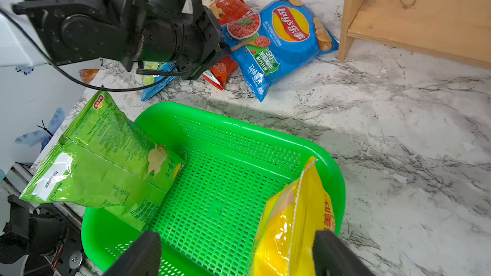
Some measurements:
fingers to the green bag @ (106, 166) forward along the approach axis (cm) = 20
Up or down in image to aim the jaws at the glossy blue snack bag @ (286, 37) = up
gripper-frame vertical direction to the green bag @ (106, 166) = down
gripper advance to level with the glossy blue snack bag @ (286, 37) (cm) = 38
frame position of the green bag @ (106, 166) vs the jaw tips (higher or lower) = higher
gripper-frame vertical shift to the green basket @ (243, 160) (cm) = down 16
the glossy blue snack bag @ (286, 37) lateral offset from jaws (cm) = right 10
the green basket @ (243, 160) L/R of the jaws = right
